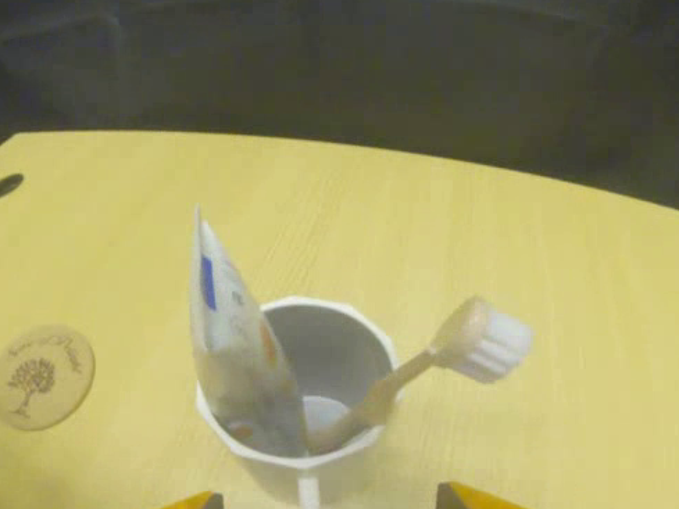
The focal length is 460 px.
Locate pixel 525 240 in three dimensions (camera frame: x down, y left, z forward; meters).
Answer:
(-0.016, -0.156, 0.353)

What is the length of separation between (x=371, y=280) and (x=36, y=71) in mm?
704

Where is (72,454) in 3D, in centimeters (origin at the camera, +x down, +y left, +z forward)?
(13.4, 16.2, 21.0)

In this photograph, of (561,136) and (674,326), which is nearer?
(674,326)

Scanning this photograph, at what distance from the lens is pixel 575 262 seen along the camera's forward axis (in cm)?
33.1

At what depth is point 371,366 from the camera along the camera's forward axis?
7.42 inches

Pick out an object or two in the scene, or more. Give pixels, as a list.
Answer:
- cup [307, 433]

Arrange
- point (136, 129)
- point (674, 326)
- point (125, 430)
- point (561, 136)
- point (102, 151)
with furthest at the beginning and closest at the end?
point (136, 129)
point (102, 151)
point (561, 136)
point (674, 326)
point (125, 430)

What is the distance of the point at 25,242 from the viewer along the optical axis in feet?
1.181

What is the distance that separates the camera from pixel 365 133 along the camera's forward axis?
517 millimetres

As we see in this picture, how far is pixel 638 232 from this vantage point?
363mm

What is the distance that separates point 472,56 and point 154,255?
380 mm

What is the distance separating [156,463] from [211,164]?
34.2 cm

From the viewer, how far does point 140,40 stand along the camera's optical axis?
0.510m

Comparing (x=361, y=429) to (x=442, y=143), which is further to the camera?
(x=442, y=143)

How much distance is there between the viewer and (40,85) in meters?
0.591

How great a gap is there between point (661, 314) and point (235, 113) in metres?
0.541

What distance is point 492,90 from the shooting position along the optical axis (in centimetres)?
43.1
